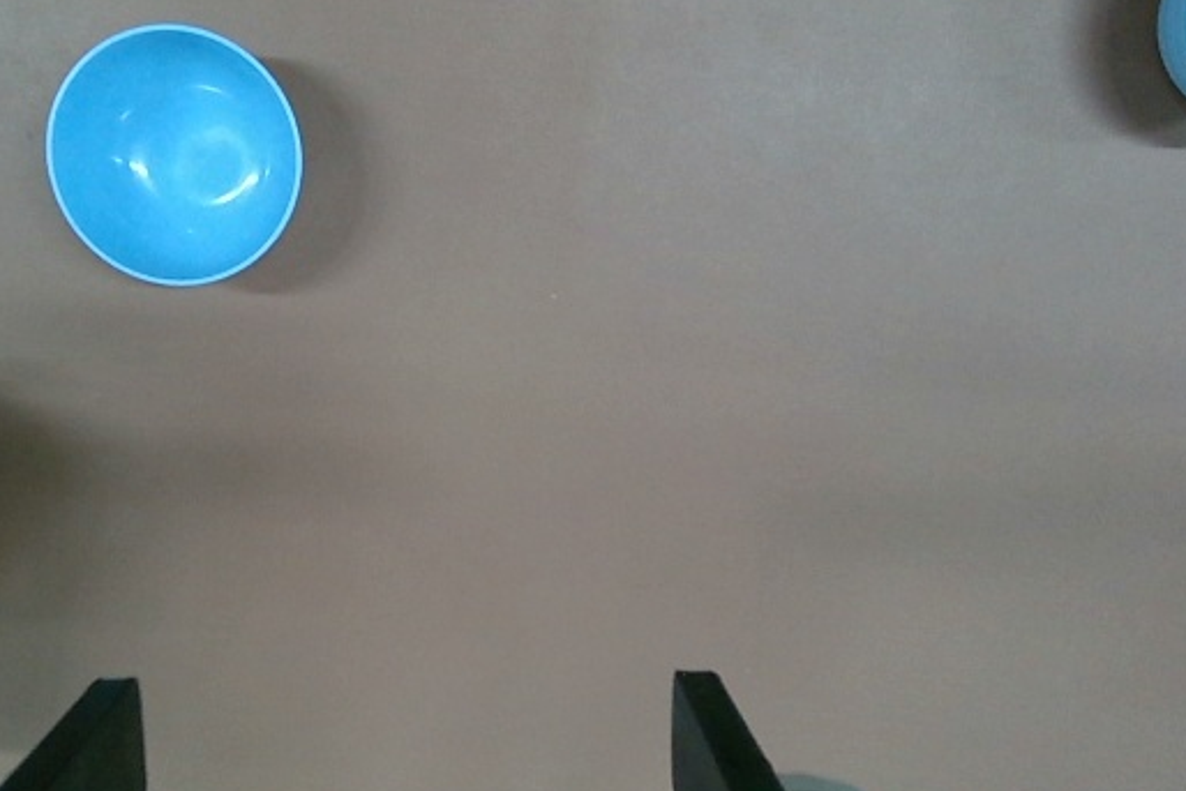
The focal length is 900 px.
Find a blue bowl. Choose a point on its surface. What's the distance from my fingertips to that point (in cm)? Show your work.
Where the fingertips would meet: at (412, 691), depth ≈ 16.4 cm
Blue bowl: at (171, 130), depth ≈ 50.2 cm
Ahead = object depth − fingertip depth = 50.2 − 16.4 = 33.8 cm
Right of the fingertips ≈ -15.7 cm
Down from the fingertips ≈ -18.8 cm
Straight-line distance = √(ahead² + right² + down²) = √(33.8² + (-15.7)² + (-18.8)²) = 41.7 cm
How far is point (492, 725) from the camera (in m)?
0.592
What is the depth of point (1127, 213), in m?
0.524
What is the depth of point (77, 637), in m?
0.581
